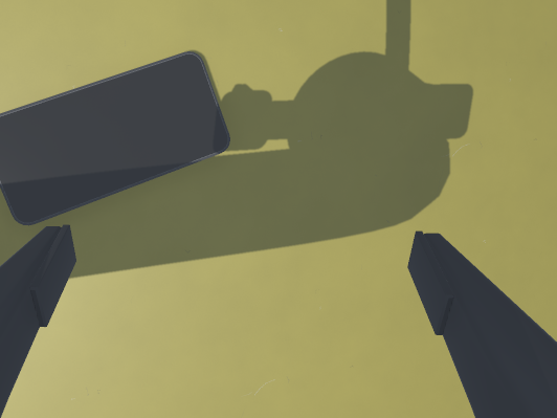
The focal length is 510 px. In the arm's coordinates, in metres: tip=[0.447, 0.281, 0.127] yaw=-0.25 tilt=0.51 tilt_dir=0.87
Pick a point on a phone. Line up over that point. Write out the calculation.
Phone: at (104, 137)
Where the gripper would land: (169, 181)
Offset right in the image ≈ -0.042 m
Offset up in the image ≈ 0.027 m
Image right, in the arm's axes = (cos(yaw), sin(yaw)) = (cos(-0.25), sin(-0.25)) = (0.969, -0.247)
Image up, in the arm's axes = (-sin(yaw), cos(yaw)) = (0.247, 0.969)
Move = offset right × image right + offset up × image up = -0.042 × (0.969, -0.247) + 0.027 × (0.247, 0.969) = (-0.034, 0.037) m
Goal = tip + move = (0.447, 0.281) + (-0.034, 0.037) = (0.413, 0.318) m
Length of the move = √((-0.034)² + 0.037²) = 0.050 m
Already lined up (within 0.02 m)? 0.050 ≥ 0.02, so no
